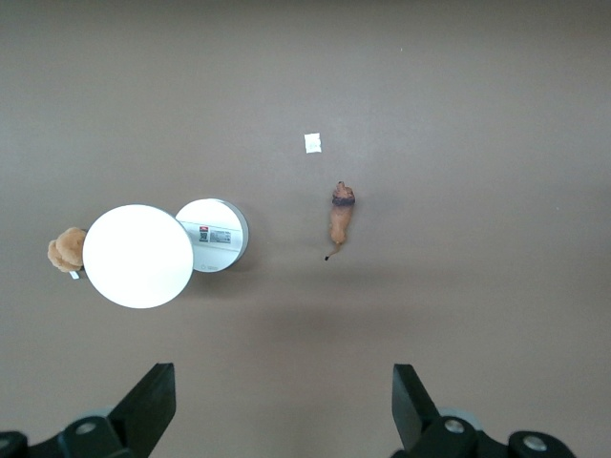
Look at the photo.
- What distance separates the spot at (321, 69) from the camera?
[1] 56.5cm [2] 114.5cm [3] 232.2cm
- 1
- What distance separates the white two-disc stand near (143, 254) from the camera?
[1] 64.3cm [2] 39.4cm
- 2
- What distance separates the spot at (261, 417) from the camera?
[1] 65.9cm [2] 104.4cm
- 1
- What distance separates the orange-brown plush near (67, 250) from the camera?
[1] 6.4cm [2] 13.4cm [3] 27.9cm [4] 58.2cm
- 4
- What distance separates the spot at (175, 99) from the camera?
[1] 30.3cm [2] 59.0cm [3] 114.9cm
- 2
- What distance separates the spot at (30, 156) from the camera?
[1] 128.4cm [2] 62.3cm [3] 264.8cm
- 2
